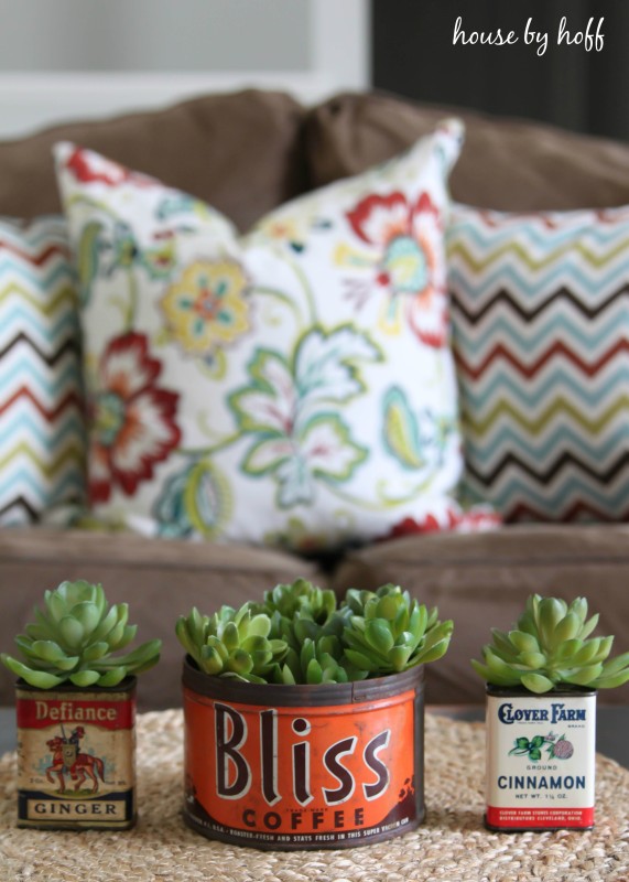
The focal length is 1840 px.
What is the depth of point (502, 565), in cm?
164.8
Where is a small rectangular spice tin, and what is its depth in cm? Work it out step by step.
Pixel: (76, 757)
Opposite edges: (76, 687), (76, 829)
Apparent size = 829 - 687 = 142 px
True size ~ 8.1 cm
Distance from the camera = focal length * true size / apparent size = 1840 * 8.1 / 142 = 105.0 cm
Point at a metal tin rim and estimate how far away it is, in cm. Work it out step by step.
Pixel: (302, 691)
Opposite edges: (183, 682), (421, 689)
Apparent size = sqrt((421 - 183)**2 + (689 - 682)**2) = 238 px
True size ~ 13.1 cm
Distance from the camera = focal length * true size / apparent size = 1840 * 13.1 / 238 = 101.3 cm
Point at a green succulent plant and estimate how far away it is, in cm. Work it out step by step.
Pixel: (314, 636)
Opposite edges: (180, 641), (451, 630)
Apparent size = sqrt((451 - 180)**2 + (641 - 630)**2) = 271 px
True size ~ 15.2 cm
Distance from the camera = focal length * true size / apparent size = 1840 * 15.2 / 271 = 103.2 cm
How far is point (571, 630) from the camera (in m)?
1.025
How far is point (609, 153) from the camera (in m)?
2.226
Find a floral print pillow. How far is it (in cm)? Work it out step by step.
Pixel: (268, 353)
Opposite edges: (83, 287), (456, 422)
Apparent size = sqrt((456 - 83)**2 + (422 - 287)**2) = 397 px
True size ~ 41.1 cm
Distance from the camera = focal length * true size / apparent size = 1840 * 41.1 / 397 = 190.5 cm
